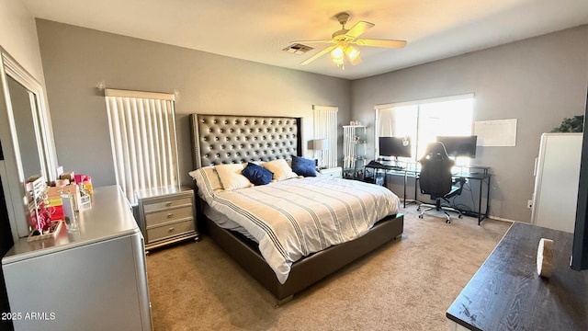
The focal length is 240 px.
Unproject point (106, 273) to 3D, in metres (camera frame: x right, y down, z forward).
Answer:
(-1.01, 0.58, 1.30)

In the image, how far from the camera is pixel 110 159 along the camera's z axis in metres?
2.92

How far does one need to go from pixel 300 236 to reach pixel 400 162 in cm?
355

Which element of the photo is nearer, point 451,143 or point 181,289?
point 181,289

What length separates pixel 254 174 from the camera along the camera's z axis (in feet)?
11.0

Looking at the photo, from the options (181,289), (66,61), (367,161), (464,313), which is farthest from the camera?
(367,161)

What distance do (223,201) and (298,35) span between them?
2.16 metres

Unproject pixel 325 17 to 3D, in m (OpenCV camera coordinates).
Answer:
(0.33, -1.52, 2.49)

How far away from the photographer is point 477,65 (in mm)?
3650

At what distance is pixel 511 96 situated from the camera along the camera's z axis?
11.2ft

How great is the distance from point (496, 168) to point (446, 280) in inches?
93.2

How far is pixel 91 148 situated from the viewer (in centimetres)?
280

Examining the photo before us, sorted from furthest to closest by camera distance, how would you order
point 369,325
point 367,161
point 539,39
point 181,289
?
1. point 367,161
2. point 539,39
3. point 181,289
4. point 369,325

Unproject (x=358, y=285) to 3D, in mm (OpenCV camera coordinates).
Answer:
(584, 1082, 2186)

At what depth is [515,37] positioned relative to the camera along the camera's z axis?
3.16 meters

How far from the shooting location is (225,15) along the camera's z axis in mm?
2418

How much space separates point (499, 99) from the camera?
11.5 feet

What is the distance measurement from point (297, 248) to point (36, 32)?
3.30 m

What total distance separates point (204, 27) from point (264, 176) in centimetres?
191

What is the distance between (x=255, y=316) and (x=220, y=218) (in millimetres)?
1240

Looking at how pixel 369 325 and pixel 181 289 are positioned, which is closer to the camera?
pixel 369 325

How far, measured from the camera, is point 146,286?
144 centimetres
